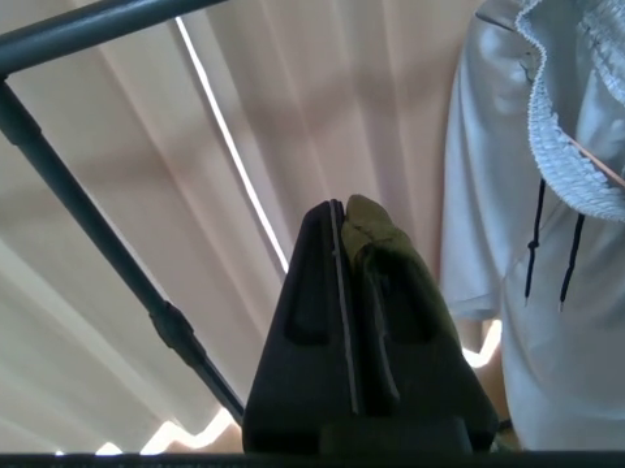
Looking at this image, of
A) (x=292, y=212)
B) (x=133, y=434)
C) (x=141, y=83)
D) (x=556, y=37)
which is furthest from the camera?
(x=133, y=434)

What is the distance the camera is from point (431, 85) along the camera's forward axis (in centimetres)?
55.8

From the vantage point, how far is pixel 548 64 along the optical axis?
1.017 ft

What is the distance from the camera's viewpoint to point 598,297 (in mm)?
381

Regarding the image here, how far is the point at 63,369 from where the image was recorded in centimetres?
84.0

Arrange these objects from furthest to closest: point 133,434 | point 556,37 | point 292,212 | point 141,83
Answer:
1. point 133,434
2. point 292,212
3. point 141,83
4. point 556,37

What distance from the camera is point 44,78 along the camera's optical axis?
0.474 m

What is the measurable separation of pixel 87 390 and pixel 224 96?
739 millimetres

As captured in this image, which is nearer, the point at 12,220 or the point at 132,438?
the point at 12,220

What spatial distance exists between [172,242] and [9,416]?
63.2 cm

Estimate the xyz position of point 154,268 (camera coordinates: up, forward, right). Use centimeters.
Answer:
(-5.6, 69.5, -25.9)

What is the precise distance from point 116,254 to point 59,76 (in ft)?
0.841

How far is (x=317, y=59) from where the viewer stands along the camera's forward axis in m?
0.508

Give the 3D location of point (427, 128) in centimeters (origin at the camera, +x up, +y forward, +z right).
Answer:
(15.1, 60.1, 16.2)

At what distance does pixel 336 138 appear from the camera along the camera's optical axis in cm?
58.4

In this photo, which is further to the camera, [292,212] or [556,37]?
[292,212]

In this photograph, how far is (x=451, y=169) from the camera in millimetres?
620

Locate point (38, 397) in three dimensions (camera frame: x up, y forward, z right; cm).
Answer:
(-34.3, 88.6, -57.6)

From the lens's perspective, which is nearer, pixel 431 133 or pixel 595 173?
pixel 595 173

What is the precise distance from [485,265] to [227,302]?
1.491 feet

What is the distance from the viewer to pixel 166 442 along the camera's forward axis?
1.169 m

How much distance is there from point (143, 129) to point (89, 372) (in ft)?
1.918

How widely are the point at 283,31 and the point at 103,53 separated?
200mm
